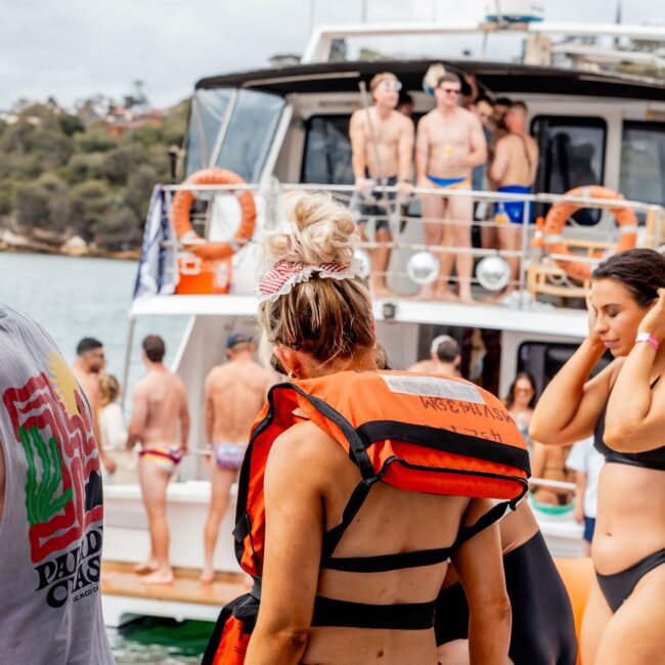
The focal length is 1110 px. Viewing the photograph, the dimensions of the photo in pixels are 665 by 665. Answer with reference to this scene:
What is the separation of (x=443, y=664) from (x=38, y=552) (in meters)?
1.02

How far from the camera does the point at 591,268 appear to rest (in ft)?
27.8

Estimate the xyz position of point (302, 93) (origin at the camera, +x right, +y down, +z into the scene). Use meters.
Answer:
(-0.29, -2.26, 10.45)

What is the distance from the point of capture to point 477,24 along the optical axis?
425 inches

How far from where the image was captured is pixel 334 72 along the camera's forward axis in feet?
31.7

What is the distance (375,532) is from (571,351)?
24.7 ft

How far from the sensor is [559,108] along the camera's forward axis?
408 inches

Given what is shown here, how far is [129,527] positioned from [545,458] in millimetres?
3074

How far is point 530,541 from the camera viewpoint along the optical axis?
103 inches

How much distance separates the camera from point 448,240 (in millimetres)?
9164

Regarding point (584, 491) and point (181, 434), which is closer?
point (584, 491)

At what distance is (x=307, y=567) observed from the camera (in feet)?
6.70

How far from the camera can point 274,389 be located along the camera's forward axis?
7.00ft

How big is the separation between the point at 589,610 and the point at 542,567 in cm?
78

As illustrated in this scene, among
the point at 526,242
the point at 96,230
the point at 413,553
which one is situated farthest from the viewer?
the point at 96,230

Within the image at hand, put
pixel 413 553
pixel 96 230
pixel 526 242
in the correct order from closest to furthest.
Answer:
pixel 413 553
pixel 526 242
pixel 96 230

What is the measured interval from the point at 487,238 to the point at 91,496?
798 cm

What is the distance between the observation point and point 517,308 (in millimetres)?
8422

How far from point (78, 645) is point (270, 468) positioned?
47cm

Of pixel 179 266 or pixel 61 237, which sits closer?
pixel 179 266

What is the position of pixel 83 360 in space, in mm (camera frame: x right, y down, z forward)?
(-1841, 208, 8172)

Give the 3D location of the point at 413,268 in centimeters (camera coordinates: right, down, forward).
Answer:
(63, -49, 853)
